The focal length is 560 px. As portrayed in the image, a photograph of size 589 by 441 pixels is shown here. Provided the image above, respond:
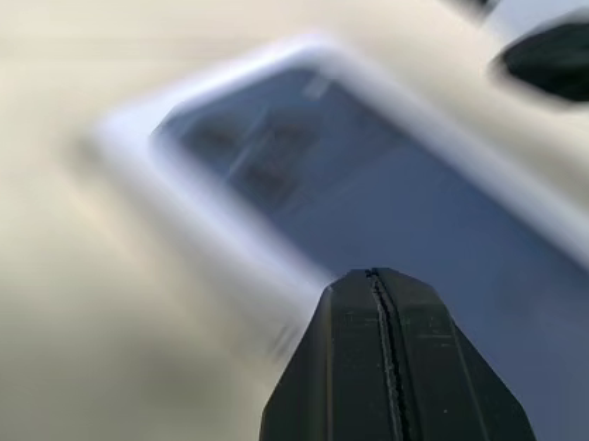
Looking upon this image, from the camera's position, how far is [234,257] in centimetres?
15.9

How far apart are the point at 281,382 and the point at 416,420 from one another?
0.058ft

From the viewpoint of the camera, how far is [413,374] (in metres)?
0.064

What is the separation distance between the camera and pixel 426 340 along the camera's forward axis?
0.069 m

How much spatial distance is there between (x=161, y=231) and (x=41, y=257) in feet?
0.105

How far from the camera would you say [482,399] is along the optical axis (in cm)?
6.2

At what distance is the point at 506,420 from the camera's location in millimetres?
61

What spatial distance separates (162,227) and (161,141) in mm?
36

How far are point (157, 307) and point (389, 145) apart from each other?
127mm

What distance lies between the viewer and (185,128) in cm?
18.9

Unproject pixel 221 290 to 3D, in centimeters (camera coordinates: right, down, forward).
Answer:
(-1.9, 1.9, 15.1)

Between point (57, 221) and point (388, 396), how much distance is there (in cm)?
11.6

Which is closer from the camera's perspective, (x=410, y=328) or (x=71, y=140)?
(x=410, y=328)

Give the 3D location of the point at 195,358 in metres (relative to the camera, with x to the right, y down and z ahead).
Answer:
(-0.024, 0.033, 0.134)

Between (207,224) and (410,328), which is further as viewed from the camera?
(207,224)

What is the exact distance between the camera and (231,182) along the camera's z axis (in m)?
0.176

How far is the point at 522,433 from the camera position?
60 mm

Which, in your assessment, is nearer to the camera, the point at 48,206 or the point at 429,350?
the point at 429,350

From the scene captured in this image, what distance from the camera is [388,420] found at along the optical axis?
0.059m

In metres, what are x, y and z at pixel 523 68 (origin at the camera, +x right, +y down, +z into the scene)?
(0.081, -0.054, 0.194)
